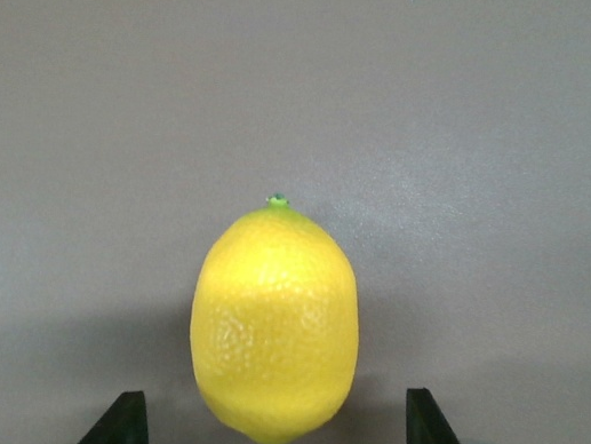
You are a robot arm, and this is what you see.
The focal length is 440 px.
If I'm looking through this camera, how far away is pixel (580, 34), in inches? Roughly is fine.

8 inches

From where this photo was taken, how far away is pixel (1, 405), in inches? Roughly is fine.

8 inches

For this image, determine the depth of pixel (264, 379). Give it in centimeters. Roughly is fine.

14 centimeters

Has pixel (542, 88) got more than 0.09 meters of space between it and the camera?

Yep

